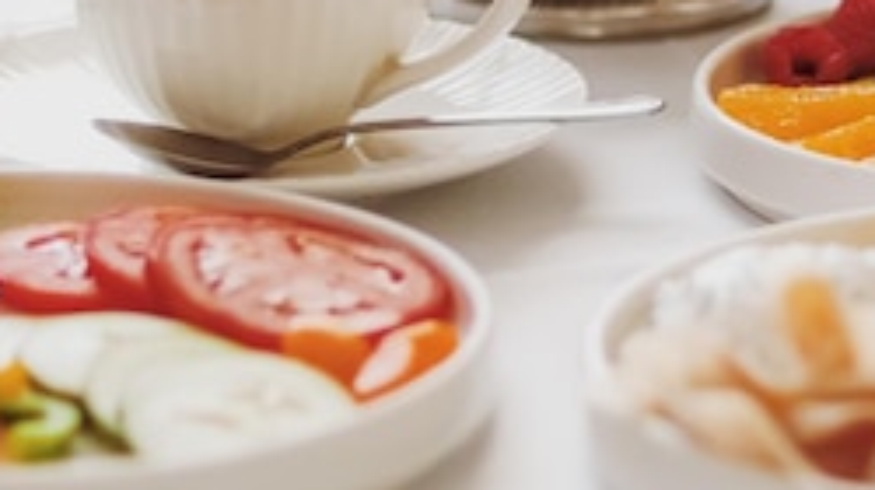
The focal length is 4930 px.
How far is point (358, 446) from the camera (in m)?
0.962
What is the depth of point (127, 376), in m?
0.984
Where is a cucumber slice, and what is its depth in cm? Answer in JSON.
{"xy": [208, 397], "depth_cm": 97.9}
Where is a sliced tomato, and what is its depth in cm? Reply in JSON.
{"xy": [288, 278], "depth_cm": 103.7}
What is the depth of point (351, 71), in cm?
117.0
